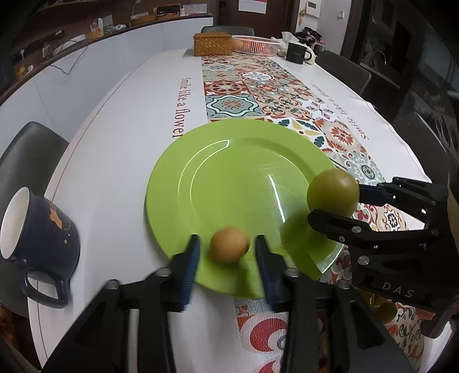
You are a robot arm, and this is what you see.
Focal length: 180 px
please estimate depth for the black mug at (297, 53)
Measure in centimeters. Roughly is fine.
54

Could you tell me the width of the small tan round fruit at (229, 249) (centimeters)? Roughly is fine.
3

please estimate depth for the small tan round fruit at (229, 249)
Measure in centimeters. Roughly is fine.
12

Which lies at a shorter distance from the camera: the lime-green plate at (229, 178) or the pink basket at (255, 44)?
lime-green plate

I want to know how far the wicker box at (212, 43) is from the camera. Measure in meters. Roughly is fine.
0.51

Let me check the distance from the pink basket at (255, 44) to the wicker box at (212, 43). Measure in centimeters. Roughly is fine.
19

